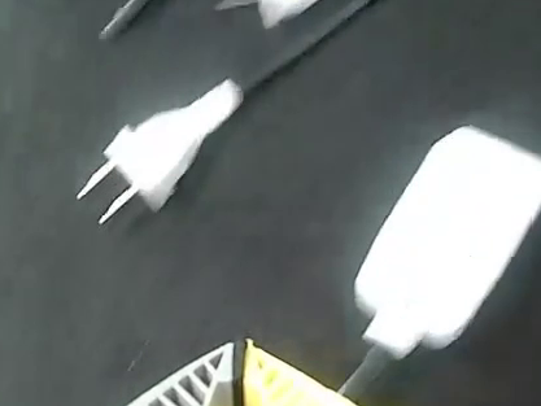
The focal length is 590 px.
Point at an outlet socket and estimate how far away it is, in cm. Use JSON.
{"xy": [458, 239], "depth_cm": 15.0}
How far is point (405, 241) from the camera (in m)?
0.154
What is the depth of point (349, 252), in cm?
17.5
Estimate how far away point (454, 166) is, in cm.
15.6
